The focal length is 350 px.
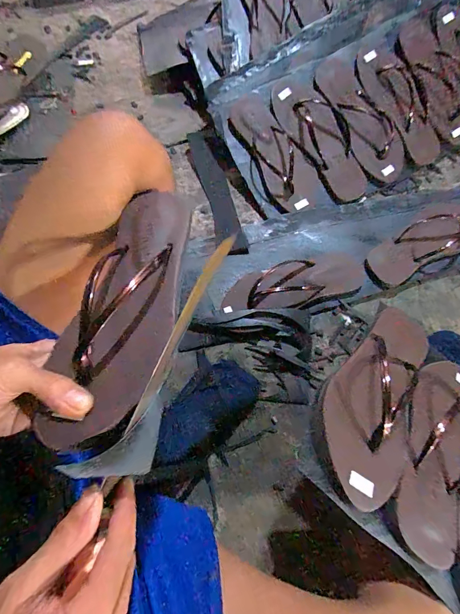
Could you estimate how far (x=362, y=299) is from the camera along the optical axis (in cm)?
56.5

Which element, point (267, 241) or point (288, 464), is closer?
point (288, 464)

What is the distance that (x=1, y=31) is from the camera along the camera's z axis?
0.75m

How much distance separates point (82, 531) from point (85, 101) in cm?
77.7

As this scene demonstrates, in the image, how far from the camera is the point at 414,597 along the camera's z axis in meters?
0.31

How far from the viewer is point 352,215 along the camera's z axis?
2.035ft

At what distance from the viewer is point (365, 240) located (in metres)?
0.60

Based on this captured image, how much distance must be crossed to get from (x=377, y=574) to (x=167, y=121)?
781 millimetres

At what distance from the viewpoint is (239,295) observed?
0.55 m

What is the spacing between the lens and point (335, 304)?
0.56 metres

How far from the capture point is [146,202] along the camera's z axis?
33.0 centimetres

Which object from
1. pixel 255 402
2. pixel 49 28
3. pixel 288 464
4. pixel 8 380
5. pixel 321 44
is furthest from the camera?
pixel 49 28

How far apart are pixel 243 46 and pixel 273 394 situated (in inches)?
26.94

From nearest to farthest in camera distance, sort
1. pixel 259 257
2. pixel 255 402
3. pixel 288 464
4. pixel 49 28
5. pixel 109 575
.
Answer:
pixel 109 575
pixel 288 464
pixel 255 402
pixel 259 257
pixel 49 28

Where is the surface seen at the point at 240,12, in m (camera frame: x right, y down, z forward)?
(0.021, -0.581, 0.684)

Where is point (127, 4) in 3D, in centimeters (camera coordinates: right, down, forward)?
(-23.4, -69.3, 79.5)

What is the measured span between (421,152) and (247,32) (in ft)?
1.37

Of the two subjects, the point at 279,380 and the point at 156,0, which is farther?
the point at 156,0

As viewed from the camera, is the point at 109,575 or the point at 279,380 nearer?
the point at 109,575

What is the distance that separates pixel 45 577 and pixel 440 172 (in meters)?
0.81

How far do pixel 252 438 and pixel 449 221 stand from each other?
490 mm

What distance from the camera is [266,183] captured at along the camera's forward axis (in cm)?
62.3

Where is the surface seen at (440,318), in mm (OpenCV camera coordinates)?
(344, 19, 566)
